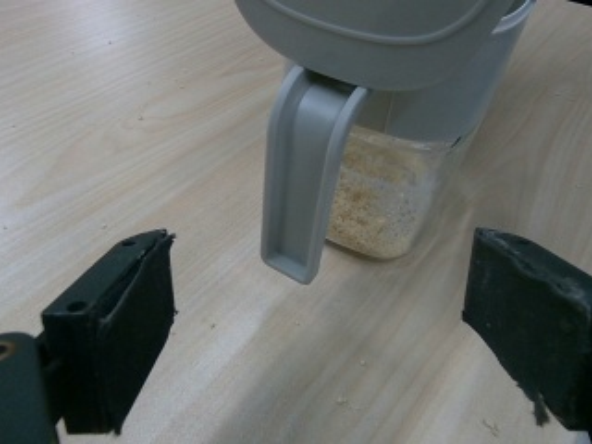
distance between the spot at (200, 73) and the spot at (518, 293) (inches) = 10.7
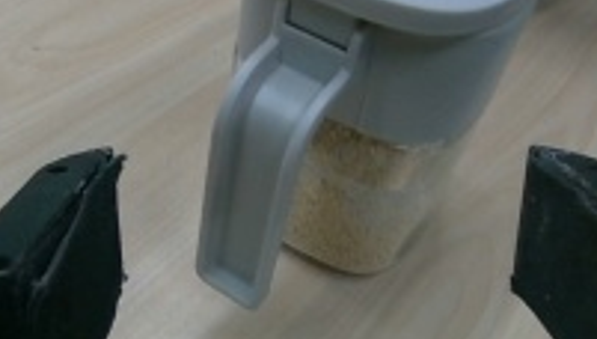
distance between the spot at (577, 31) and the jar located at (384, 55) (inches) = 9.2
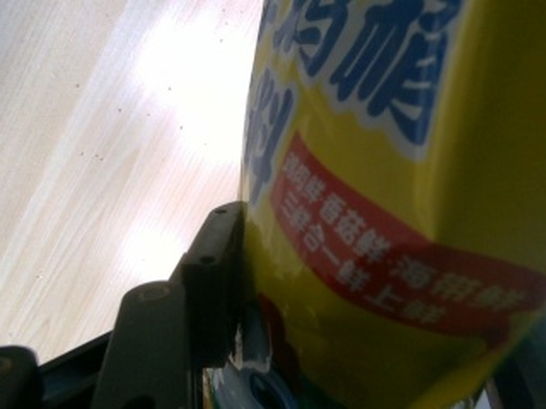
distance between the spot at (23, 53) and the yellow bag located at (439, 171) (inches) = 7.3
